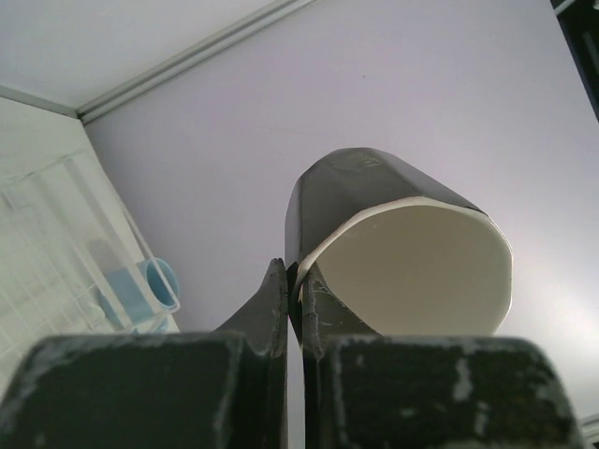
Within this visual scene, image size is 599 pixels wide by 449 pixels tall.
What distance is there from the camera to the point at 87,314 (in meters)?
0.54

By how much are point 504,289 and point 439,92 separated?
27.14 inches

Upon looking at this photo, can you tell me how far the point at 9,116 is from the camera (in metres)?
0.57

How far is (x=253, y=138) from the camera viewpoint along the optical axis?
2.515 feet

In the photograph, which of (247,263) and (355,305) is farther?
(247,263)

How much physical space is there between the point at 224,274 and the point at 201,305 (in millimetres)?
89

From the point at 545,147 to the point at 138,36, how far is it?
2.627ft

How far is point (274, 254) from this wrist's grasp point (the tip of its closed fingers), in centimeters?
64.4

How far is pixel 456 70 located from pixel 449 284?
702 mm

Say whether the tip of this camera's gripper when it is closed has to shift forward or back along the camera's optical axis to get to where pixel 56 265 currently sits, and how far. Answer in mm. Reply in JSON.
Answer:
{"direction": "forward", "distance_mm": 373}

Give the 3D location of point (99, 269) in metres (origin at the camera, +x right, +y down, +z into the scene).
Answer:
(-0.319, 0.070, 0.568)

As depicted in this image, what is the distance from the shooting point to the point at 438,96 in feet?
2.40

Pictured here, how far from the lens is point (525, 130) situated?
2.387 feet

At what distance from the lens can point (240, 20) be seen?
716 millimetres

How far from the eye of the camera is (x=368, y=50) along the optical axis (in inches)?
28.81

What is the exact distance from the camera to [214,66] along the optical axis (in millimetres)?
755

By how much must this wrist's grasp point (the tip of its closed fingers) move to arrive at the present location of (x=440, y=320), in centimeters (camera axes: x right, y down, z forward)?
(6.1, 2.2, 0.5)

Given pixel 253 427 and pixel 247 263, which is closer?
pixel 253 427

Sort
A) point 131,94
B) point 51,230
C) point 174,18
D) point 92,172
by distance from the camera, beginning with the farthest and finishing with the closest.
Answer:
point 131,94
point 92,172
point 174,18
point 51,230

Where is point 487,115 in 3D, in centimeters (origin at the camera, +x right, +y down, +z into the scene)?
(37.3, -22.2, 72.9)

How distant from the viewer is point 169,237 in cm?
80.0

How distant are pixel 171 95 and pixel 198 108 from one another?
0.06 metres

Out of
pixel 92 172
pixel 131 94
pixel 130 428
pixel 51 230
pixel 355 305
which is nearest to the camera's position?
pixel 130 428

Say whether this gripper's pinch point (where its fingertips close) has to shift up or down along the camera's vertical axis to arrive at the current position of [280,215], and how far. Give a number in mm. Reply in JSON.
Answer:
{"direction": "up", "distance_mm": 39}

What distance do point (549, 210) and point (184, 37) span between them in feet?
2.64

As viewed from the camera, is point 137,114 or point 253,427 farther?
point 137,114

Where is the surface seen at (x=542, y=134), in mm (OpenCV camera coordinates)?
(484, -183, 726)
